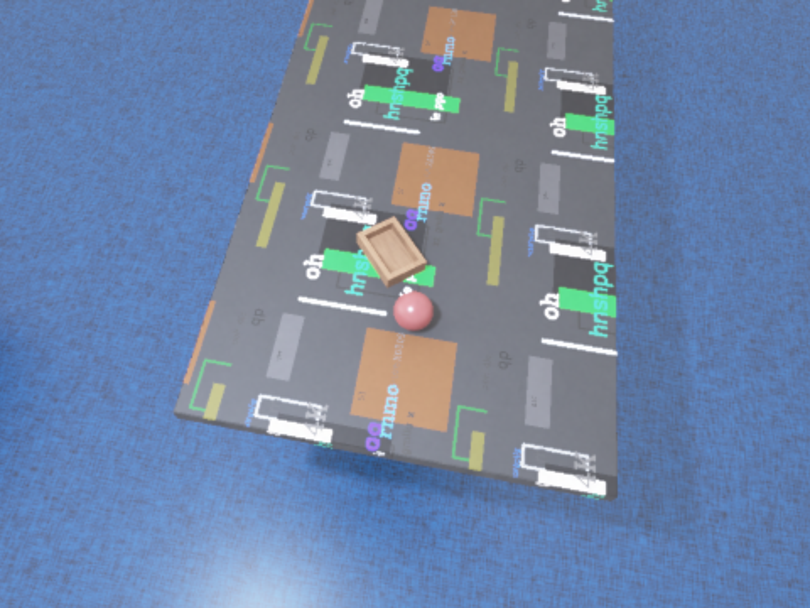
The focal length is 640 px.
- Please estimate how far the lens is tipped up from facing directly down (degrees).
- 29 deg
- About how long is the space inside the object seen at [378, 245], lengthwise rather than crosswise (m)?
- 0.08 m
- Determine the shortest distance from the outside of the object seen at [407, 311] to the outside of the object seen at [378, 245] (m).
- 0.04 m
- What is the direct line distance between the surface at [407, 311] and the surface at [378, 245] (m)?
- 0.15 m
